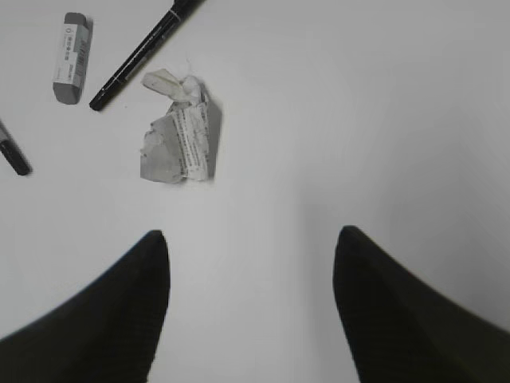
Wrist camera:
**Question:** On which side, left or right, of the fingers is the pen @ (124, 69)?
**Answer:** left

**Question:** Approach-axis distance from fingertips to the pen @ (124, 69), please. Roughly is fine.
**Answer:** around 0.18 meters

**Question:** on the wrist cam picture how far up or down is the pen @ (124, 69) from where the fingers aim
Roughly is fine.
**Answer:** 0.03 meters up

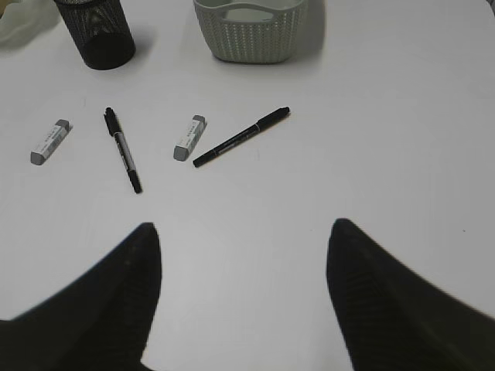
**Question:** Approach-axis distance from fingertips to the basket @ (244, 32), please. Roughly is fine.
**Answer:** around 0.41 meters

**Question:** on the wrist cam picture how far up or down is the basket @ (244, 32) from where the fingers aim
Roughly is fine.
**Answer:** 0.03 meters up

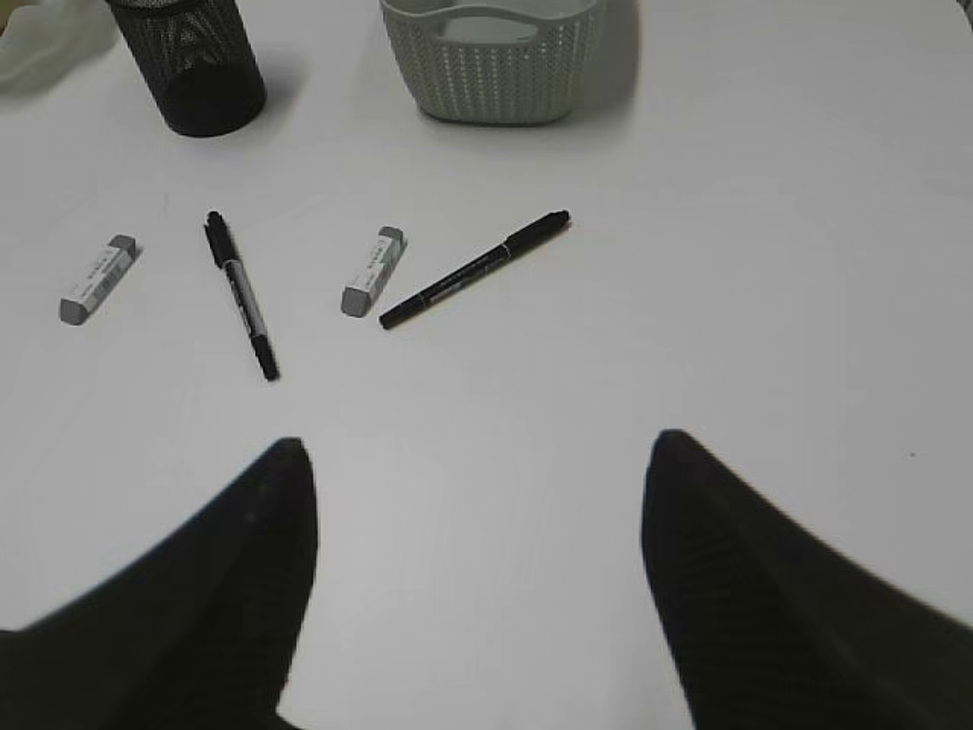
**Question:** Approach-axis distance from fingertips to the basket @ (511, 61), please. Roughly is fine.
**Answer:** around 0.40 meters

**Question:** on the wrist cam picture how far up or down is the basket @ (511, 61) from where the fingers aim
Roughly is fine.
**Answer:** 0.04 meters up

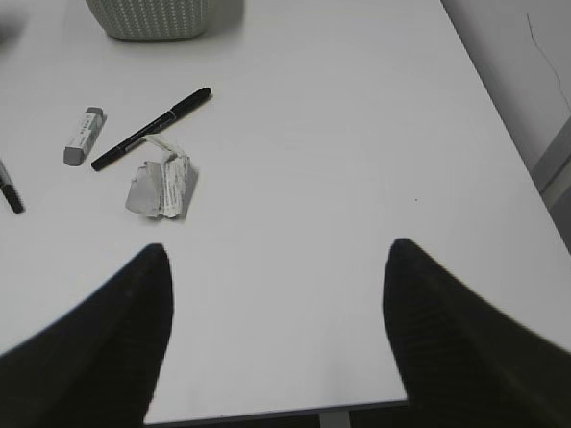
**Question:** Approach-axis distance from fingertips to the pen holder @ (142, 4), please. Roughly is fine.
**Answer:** around 0.42 meters

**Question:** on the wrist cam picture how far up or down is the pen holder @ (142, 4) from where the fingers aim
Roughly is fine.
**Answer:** 0.04 meters up

